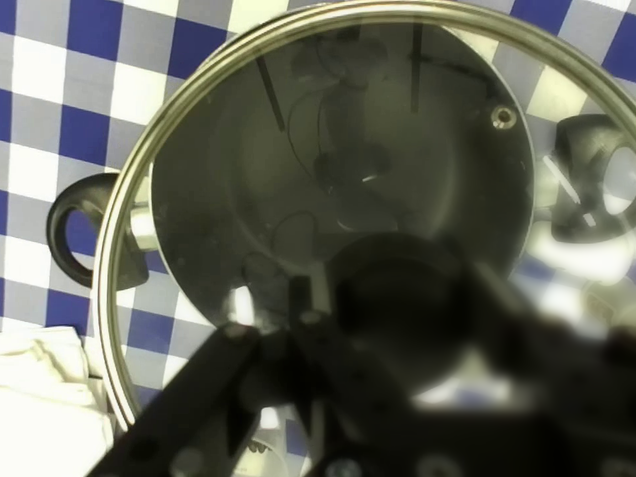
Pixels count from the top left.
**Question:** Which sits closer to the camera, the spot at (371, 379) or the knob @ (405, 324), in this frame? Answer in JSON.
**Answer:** {"result": "spot at (371, 379)"}

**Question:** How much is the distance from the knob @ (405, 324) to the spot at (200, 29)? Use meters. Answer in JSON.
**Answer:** {"result_m": 0.307}

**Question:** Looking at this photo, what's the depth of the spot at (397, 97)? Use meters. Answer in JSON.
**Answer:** {"result_m": 0.205}

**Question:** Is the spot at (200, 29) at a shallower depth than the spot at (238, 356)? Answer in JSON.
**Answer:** {"result": false}

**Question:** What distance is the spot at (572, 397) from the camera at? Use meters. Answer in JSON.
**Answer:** {"result_m": 0.093}

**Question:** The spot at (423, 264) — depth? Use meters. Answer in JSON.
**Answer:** {"result_m": 0.157}

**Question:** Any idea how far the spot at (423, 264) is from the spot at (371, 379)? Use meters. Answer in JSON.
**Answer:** {"result_m": 0.069}

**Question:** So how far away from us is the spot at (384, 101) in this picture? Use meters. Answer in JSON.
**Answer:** {"result_m": 0.206}

